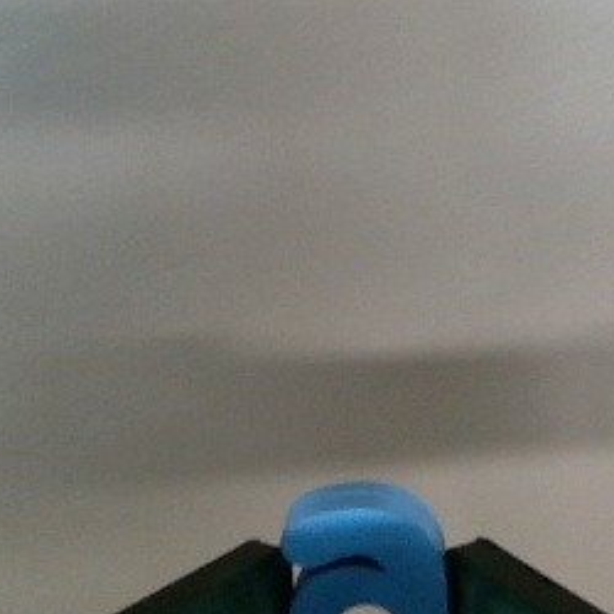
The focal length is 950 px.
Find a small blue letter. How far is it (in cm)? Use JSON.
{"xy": [364, 541], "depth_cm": 13.2}
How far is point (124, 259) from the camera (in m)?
0.224
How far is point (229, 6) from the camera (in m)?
0.210
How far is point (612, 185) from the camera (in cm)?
21.8
